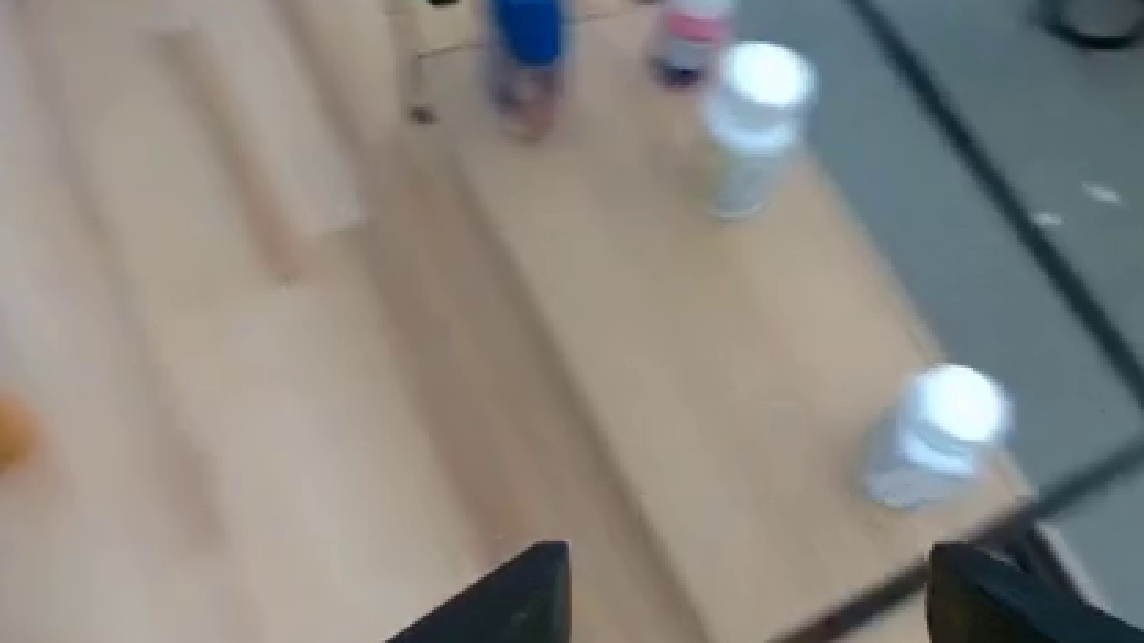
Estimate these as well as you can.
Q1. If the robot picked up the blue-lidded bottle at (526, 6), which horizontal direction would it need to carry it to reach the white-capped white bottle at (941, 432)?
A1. right

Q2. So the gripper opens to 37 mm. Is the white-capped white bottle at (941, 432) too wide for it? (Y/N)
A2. Y

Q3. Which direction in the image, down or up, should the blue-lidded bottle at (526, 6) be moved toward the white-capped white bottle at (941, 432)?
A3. down

